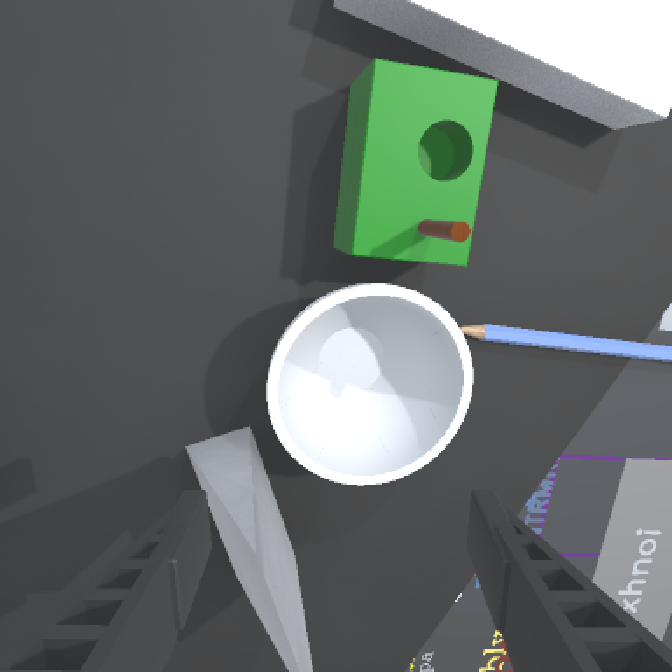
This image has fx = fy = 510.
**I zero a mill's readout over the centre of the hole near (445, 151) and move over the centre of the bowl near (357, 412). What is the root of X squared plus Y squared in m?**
0.10 m

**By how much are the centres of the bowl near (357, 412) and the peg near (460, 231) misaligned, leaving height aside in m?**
0.07 m

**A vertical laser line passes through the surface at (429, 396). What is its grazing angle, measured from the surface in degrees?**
26°

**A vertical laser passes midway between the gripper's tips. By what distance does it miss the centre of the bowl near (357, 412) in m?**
0.03 m

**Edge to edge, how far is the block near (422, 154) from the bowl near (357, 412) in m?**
0.01 m

